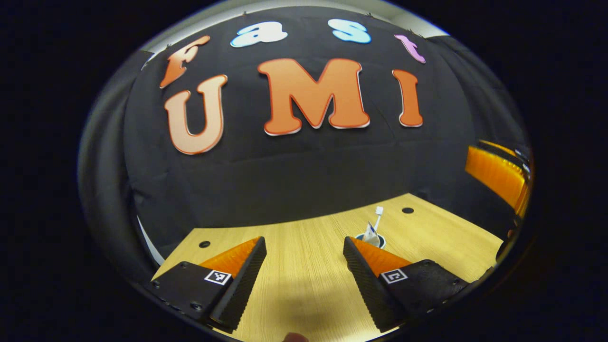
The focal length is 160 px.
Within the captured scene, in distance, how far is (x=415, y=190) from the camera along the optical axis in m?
0.552

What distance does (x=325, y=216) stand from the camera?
488mm

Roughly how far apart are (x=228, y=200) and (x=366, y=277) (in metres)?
0.489

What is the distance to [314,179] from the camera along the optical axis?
0.473 metres

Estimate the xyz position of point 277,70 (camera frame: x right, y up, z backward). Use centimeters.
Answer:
(-7.4, 34.1, -33.4)

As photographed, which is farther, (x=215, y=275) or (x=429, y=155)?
(x=429, y=155)

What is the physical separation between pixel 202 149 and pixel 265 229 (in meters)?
0.349

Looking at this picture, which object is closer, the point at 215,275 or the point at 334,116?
the point at 215,275

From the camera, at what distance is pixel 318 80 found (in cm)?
35.9

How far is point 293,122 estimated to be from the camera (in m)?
0.397

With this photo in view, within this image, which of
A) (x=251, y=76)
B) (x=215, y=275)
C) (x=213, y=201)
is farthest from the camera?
(x=213, y=201)

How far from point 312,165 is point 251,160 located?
0.183 meters

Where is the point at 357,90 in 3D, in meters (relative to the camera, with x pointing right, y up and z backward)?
(0.167, 0.297, -0.381)

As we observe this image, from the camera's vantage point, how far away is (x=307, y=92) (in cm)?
37.1

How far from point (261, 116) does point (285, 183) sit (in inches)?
9.40

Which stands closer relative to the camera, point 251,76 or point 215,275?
point 215,275

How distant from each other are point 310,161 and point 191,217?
53.2 cm

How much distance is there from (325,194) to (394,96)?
0.474 metres

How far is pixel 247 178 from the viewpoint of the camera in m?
0.444

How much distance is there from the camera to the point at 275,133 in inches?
15.79

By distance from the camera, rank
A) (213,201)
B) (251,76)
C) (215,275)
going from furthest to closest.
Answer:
1. (213,201)
2. (251,76)
3. (215,275)

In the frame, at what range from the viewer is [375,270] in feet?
0.244

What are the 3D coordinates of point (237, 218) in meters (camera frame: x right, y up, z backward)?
(-0.236, -0.180, -0.491)
